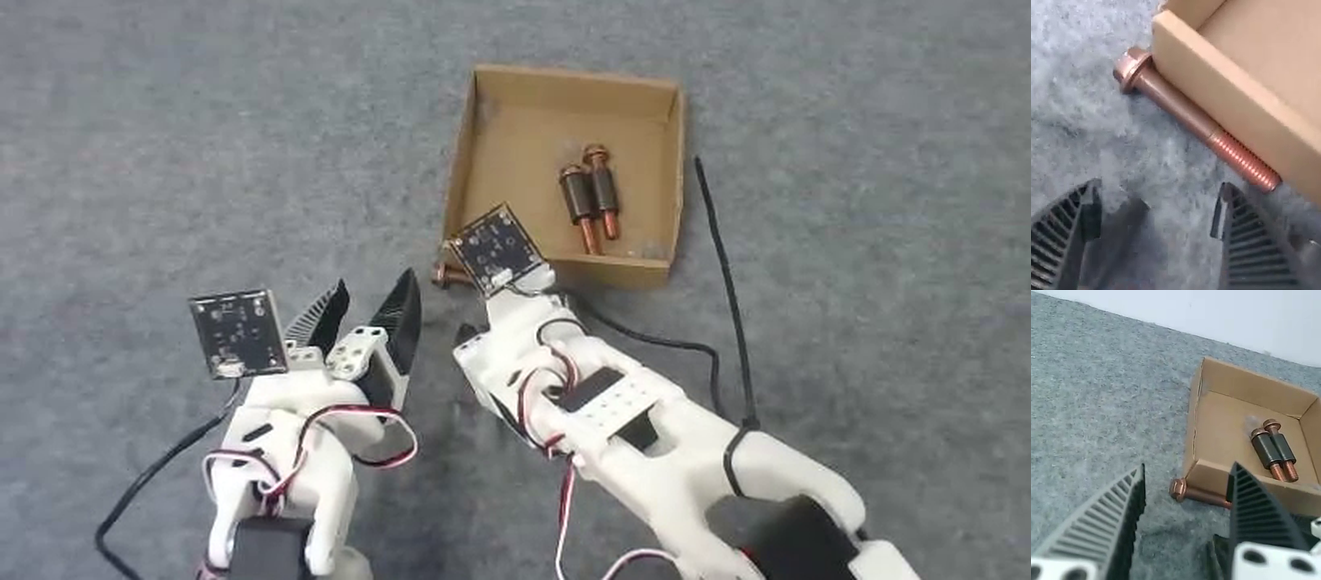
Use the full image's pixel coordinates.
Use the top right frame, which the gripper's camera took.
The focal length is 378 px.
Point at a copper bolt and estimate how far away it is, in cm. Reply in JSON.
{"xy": [1194, 119], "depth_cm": 14.6}
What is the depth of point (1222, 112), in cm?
13.5
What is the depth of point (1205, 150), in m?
0.150
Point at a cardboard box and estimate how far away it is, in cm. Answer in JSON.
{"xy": [1253, 111], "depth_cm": 11.8}
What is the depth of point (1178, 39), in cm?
11.9
